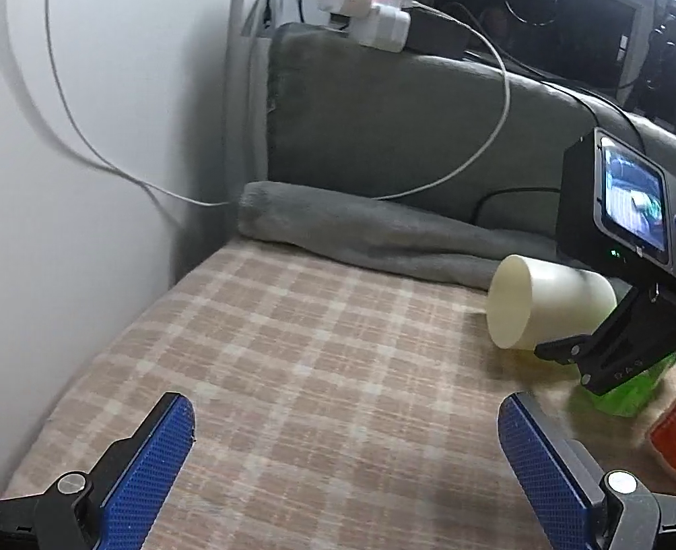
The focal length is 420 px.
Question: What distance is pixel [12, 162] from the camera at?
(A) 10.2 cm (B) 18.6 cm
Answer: (B)

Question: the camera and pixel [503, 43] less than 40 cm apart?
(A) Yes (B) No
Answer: (B)

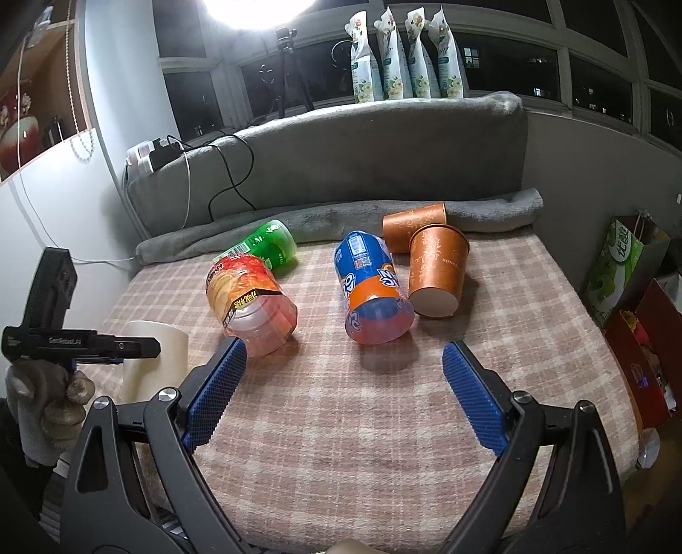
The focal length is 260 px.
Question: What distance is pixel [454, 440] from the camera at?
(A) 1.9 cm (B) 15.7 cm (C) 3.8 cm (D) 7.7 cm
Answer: (B)

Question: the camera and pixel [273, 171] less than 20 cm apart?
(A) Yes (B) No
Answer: (B)

